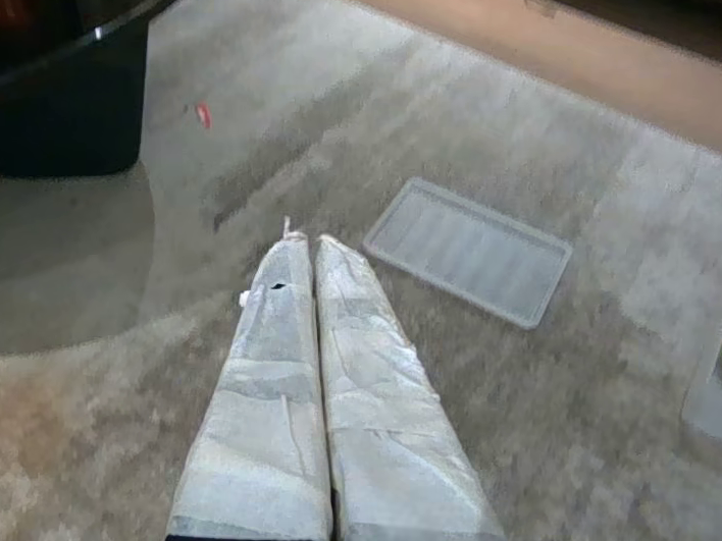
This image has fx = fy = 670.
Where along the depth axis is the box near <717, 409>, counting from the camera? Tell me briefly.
The depth of the box near <717, 409> is 91.4 centimetres.

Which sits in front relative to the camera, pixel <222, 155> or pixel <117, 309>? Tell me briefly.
For pixel <222, 155> versus pixel <117, 309>, closer to the camera is pixel <117, 309>.

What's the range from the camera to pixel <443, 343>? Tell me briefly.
Pixel <443, 343> has a depth from the camera of 91.8 centimetres.

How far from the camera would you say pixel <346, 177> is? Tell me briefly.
Pixel <346, 177> appears at a camera distance of 110.7 centimetres.

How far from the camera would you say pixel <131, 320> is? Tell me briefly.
Pixel <131, 320> has a depth from the camera of 85.7 centimetres.

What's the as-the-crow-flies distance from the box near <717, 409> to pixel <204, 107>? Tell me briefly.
The real-world distance between the box near <717, 409> and pixel <204, 107> is approximately 90.9 centimetres.

